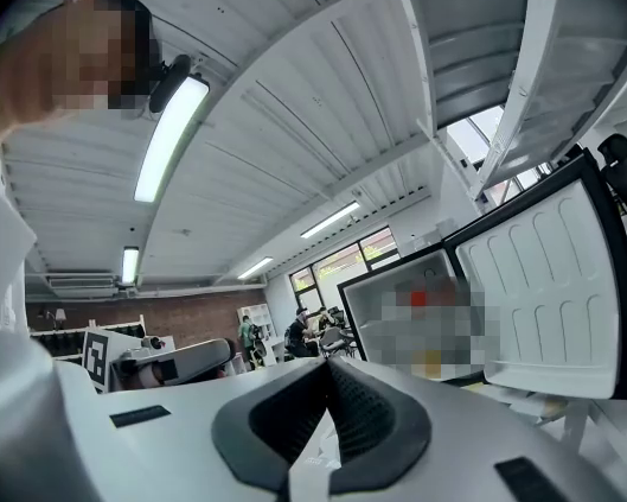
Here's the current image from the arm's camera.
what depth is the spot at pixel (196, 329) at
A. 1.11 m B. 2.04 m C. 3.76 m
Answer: C. 3.76 m
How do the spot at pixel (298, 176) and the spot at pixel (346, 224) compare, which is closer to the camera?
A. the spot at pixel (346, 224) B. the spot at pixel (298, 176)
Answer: B. the spot at pixel (298, 176)
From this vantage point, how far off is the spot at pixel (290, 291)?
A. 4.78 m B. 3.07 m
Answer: A. 4.78 m
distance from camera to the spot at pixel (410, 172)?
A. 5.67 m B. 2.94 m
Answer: B. 2.94 m
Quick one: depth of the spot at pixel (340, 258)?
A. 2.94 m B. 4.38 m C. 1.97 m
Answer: B. 4.38 m
